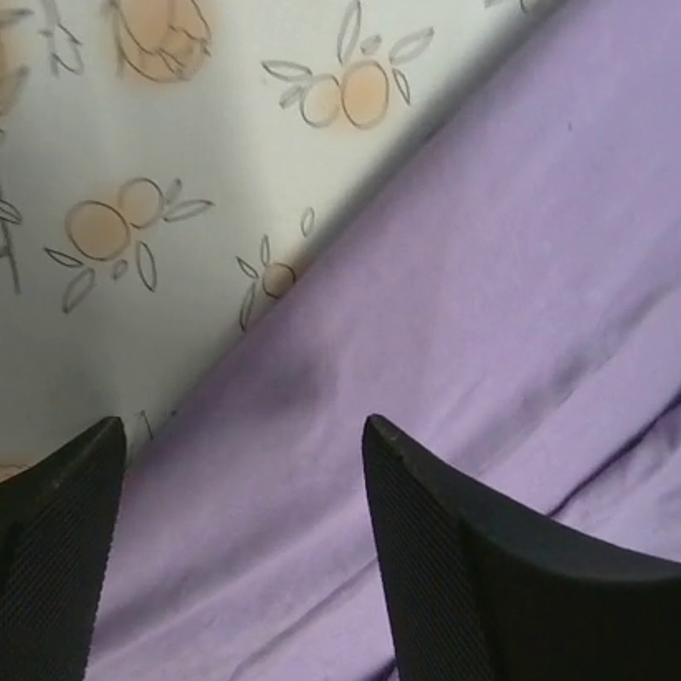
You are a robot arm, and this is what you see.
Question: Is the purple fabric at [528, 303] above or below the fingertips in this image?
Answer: The purple fabric at [528, 303] appears above the fingertips in the image.

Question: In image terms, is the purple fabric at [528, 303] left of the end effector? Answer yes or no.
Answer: no

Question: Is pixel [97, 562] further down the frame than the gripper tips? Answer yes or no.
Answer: Yes.

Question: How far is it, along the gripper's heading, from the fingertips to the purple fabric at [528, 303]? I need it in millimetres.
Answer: Around 41mm forward.

